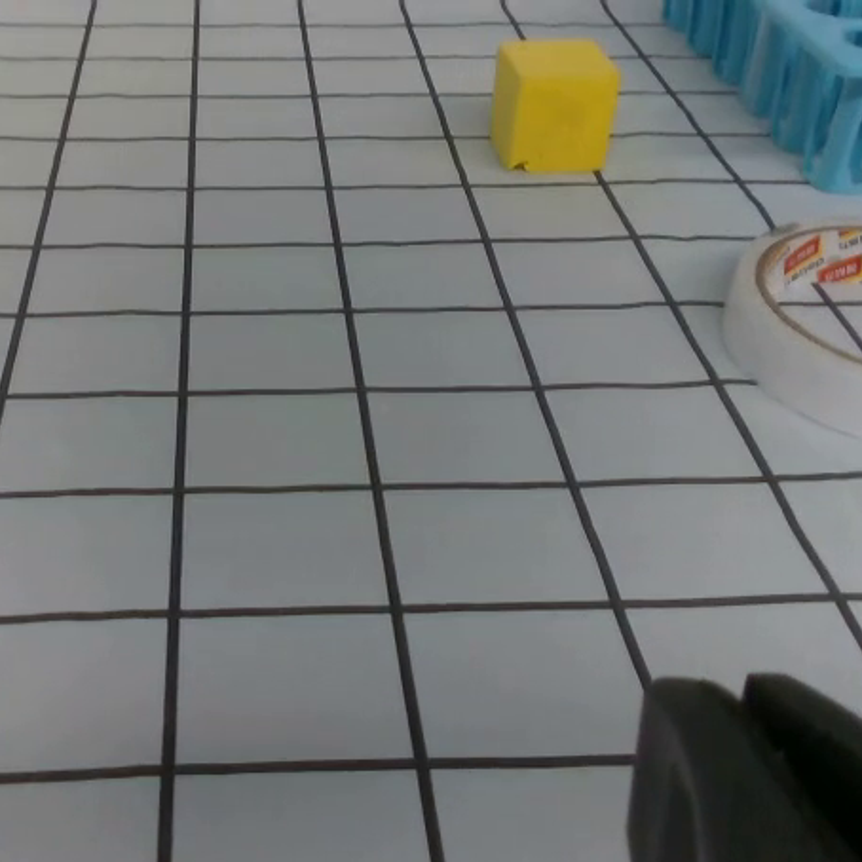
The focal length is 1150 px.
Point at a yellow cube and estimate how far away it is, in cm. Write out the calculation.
Location: (555, 107)
Edge pixels: (492, 106), (616, 106)
Span in the image = 616 - 492 = 124 px
Real span ~ 4.6 cm
Depth = focal length * real span / span in the image = 1150 * 4.6 / 124 = 42.7 cm
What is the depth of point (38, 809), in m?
0.218
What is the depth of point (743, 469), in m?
0.303
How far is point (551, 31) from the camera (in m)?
0.554
